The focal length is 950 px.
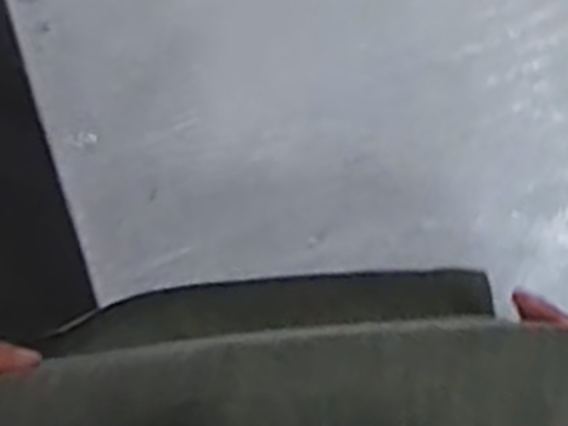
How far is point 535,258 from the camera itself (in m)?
0.905

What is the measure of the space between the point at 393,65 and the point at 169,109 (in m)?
0.230

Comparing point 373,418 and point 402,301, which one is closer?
point 373,418

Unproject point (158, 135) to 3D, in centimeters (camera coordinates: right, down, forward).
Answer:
(-12.3, -7.6, 92.9)

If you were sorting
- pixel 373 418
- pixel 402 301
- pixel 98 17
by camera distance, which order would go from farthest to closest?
pixel 98 17, pixel 402 301, pixel 373 418

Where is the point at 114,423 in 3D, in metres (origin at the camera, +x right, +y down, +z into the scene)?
(-0.087, 0.108, 0.488)

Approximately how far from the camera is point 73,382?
492 millimetres

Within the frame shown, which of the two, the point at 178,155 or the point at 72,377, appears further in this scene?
the point at 178,155

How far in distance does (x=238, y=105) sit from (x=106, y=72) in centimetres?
13.7

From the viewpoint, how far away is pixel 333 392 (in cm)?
49.4

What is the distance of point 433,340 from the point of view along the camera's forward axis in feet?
1.664

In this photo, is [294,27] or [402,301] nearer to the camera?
[402,301]

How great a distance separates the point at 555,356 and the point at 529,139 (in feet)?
1.556

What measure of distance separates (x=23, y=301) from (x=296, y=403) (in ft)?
4.149

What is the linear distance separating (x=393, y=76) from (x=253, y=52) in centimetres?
14.4

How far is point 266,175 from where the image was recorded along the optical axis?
0.923 m

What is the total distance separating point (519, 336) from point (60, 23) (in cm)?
62.8

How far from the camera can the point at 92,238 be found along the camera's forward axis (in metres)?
0.908

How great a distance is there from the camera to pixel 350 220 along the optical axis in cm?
91.0

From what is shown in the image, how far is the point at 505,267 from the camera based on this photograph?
898mm

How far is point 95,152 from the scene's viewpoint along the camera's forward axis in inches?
36.50

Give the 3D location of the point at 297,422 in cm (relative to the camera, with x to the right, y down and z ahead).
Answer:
(0.7, 10.8, 49.2)

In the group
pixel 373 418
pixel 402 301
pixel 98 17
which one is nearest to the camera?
pixel 373 418
